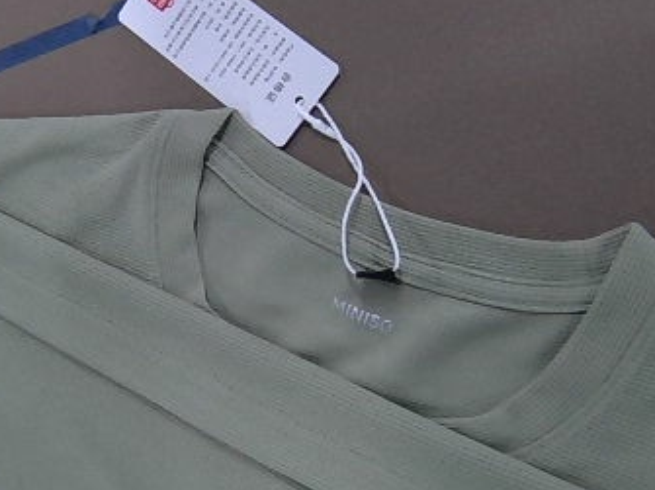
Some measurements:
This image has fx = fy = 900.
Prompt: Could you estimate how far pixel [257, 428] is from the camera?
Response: 361 mm from the camera.

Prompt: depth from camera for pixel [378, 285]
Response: That's 357 mm.

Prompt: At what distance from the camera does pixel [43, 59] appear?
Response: About 404 mm.

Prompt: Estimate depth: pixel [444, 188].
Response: The camera is 354 mm from pixel [444, 188].

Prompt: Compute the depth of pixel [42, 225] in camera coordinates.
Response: Close to 397 mm.

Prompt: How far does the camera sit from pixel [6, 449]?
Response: 392 mm from the camera.

